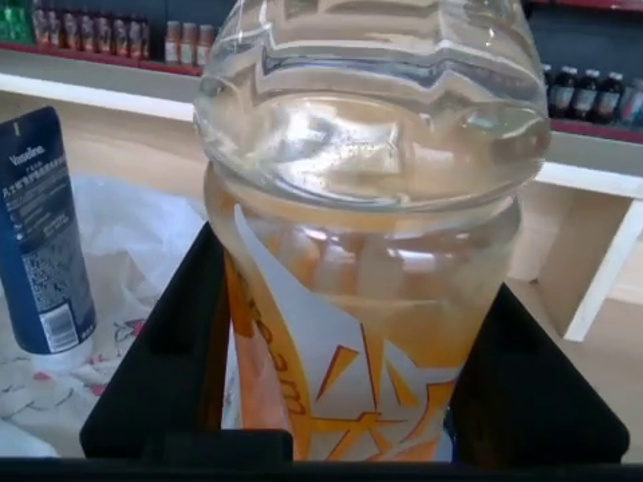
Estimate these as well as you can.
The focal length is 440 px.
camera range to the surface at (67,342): 32.1 centimetres
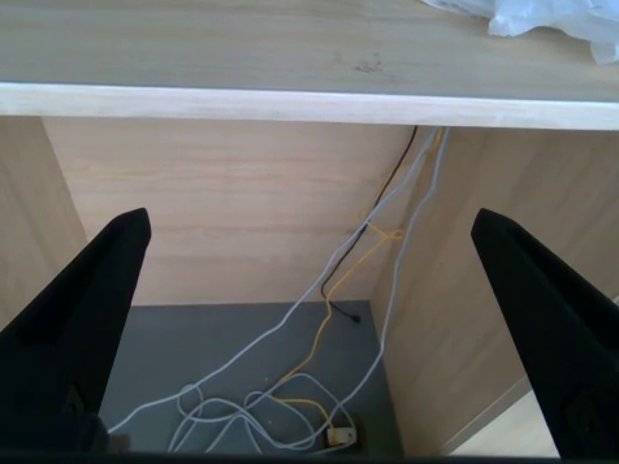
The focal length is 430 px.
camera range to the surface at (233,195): 90.9 centimetres
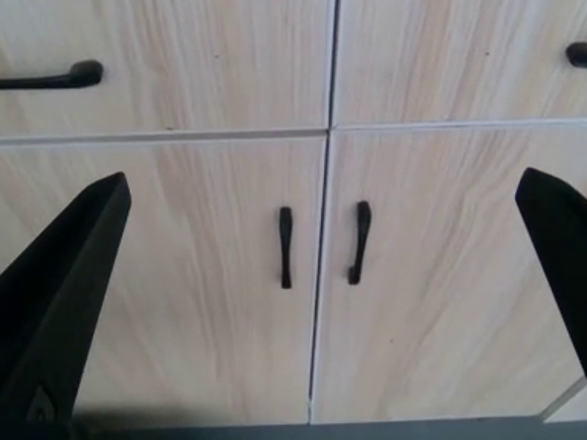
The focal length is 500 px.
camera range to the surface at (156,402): 97.5 centimetres
